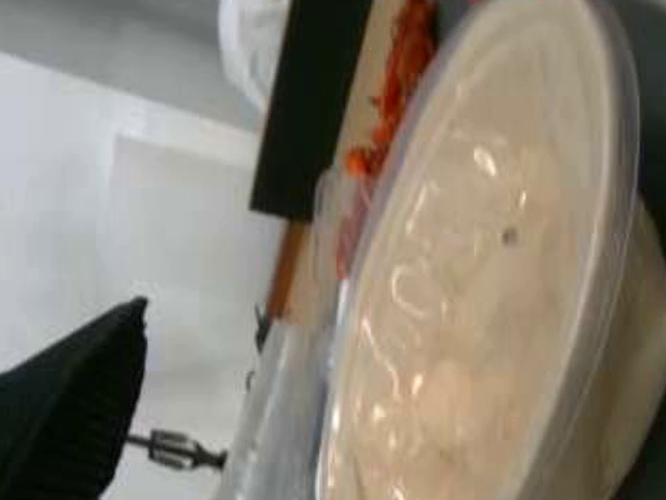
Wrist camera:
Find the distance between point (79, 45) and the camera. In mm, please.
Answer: approximately 863 millimetres
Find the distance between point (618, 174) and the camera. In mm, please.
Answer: approximately 189 millimetres
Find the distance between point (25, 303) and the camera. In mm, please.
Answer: approximately 971 millimetres
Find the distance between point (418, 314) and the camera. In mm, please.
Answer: approximately 308 millimetres
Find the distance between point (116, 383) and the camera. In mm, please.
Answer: approximately 110 millimetres
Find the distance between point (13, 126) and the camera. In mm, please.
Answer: approximately 849 millimetres
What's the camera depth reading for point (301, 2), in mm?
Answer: approximately 703 millimetres
